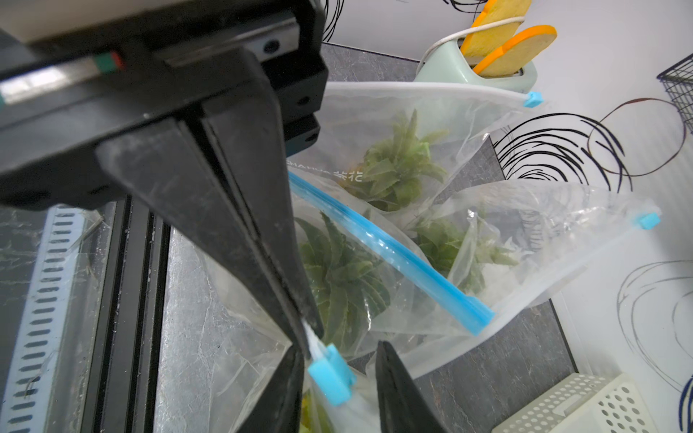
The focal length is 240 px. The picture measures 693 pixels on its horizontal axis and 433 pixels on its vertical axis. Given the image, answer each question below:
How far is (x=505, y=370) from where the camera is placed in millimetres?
429

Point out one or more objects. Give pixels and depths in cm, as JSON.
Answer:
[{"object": "light-blue slider", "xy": [332, 377], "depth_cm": 7.6}, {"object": "blue zip strip", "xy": [390, 255], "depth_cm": 13.0}]

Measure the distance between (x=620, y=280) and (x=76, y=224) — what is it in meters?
0.873

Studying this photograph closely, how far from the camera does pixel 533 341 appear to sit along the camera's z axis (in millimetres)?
466

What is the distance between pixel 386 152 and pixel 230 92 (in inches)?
7.66

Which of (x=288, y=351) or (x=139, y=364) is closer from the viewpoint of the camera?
(x=288, y=351)

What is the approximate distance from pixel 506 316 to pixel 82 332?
0.438m

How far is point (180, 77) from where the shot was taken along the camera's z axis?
61mm

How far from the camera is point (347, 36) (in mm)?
631

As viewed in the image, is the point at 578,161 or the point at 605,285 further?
the point at 578,161

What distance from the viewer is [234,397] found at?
30.7cm

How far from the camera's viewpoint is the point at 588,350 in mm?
485

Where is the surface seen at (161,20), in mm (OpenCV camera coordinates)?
(-45, -46, 61)

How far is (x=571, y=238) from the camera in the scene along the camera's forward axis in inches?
7.51

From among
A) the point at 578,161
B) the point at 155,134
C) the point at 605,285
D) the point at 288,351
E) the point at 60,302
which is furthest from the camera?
the point at 578,161

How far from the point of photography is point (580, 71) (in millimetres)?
483

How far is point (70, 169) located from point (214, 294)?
1.044 ft

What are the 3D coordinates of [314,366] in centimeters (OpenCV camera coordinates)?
(-0.8, 4.5, 7.7)
